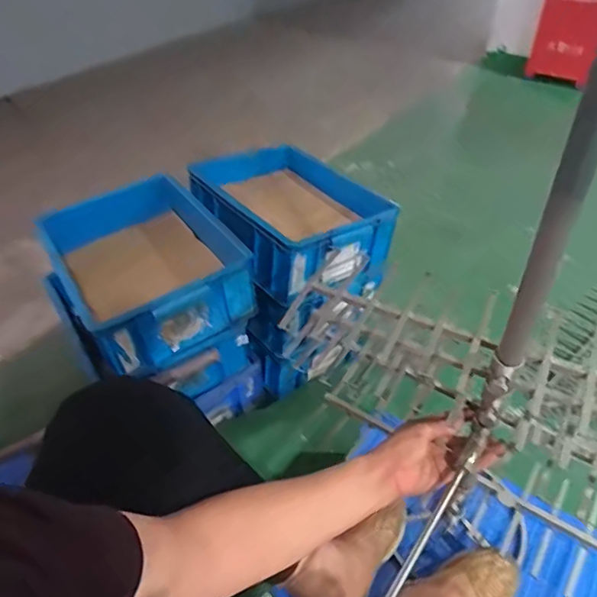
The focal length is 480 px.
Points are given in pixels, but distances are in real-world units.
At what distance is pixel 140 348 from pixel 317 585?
0.490 meters

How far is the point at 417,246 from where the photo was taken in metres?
2.055

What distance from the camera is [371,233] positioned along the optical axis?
1.027m

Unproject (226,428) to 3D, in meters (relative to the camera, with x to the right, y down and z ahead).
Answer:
(-0.177, 0.319, 1.177)

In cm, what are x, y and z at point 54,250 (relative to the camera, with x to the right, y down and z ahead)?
(-57.9, -11.3, 113.8)

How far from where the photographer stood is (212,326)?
3.157 feet

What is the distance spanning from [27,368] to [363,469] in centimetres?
105.7

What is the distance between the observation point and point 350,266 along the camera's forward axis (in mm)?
1060

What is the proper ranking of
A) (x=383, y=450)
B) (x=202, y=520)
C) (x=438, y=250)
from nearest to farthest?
1. (x=202, y=520)
2. (x=383, y=450)
3. (x=438, y=250)

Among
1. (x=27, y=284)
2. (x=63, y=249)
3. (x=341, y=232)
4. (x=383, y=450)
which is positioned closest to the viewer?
(x=383, y=450)

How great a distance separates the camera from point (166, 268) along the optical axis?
1.545 metres

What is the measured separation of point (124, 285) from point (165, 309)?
70.0 centimetres

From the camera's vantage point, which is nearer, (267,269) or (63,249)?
(267,269)

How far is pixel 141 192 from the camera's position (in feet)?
3.870

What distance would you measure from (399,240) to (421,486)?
1.621m

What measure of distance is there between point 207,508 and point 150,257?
1151mm

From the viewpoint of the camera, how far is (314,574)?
23.85 inches

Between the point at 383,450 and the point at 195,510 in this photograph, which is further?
the point at 383,450

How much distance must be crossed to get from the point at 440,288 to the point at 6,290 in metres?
1.676

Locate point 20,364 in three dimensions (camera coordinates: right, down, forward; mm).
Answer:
(-724, 172, 1251)

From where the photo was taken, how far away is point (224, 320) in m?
0.970

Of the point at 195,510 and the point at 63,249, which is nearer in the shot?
the point at 195,510

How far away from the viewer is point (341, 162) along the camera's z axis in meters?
2.182
